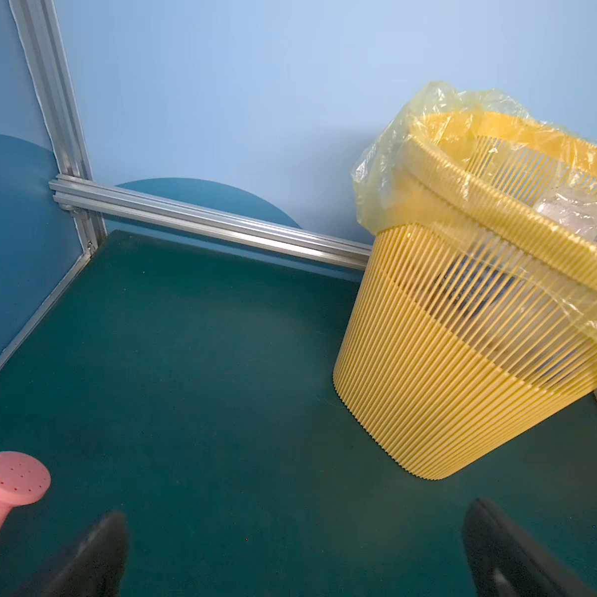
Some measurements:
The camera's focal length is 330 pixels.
Is rightward gripper motion going to take it away from the bin at (503, 316)?
a: No
b: Yes
a
Which way — right or left — should the gripper move to back off from the pink watering can at (12, 473)?
a: right
b: left
a
Relative to the pink watering can at (12, 473), is the bin at (503, 316) up or down in the image?
a: up
b: down
a
